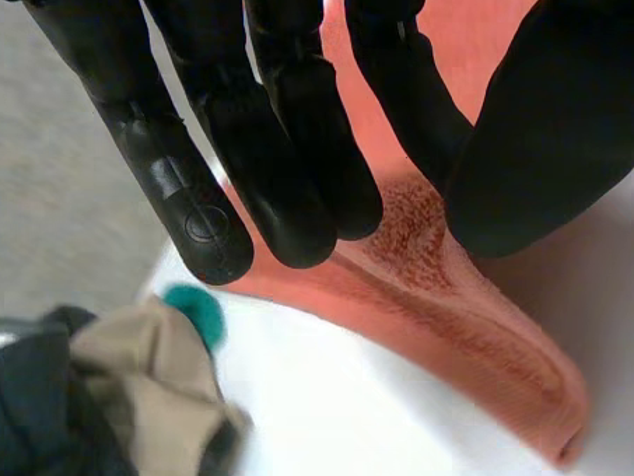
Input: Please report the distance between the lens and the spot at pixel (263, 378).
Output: Close to 31.1 cm.
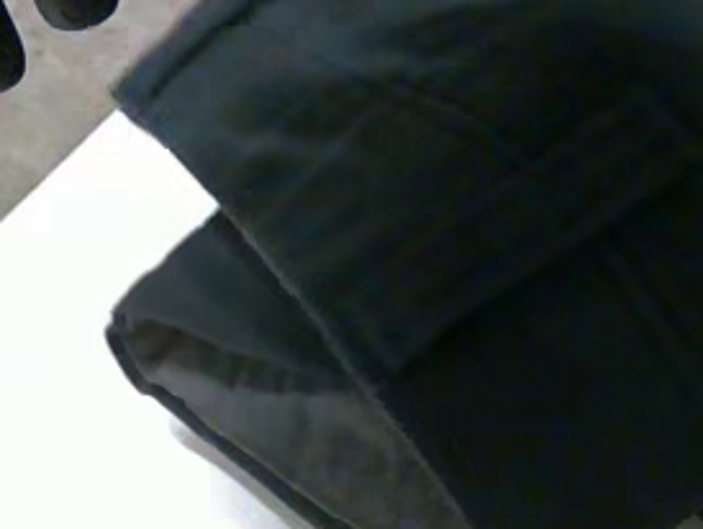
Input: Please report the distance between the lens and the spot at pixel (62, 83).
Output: Close to 65.5 cm.
